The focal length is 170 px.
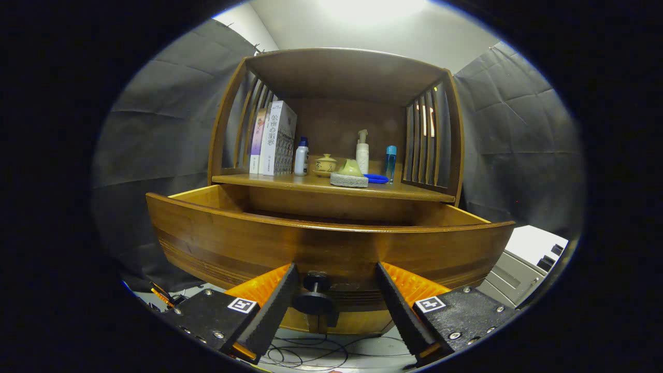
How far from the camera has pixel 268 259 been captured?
137 mm

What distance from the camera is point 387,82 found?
40.6 cm

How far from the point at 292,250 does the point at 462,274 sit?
0.661ft

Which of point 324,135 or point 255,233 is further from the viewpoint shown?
point 324,135

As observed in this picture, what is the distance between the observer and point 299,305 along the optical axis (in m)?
0.10

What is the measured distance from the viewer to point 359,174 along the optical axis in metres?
0.33

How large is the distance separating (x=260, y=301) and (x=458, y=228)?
18.1 centimetres

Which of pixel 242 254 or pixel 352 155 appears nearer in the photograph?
pixel 242 254

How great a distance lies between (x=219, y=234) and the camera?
13.5 cm

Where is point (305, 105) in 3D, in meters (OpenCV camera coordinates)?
(-0.123, -0.405, 0.594)

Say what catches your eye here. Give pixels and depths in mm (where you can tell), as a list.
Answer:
- countertop (404, 192): 306 mm
- blue cap (303, 141): 504 mm
- small lidded tea bowl (326, 165): 516 mm
- grey sponge (348, 180): 315 mm
- blue tube (390, 159): 536 mm
- grey box (523, 269)

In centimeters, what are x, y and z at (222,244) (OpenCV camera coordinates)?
(-11.3, 5.9, 13.6)

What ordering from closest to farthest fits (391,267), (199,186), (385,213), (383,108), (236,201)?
1. (391,267)
2. (236,201)
3. (385,213)
4. (383,108)
5. (199,186)

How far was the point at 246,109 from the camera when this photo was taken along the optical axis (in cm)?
37.3

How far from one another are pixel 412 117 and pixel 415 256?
24.22 inches

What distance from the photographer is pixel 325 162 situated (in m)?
0.51

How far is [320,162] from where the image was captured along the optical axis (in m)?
0.52

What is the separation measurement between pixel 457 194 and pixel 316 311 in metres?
0.34
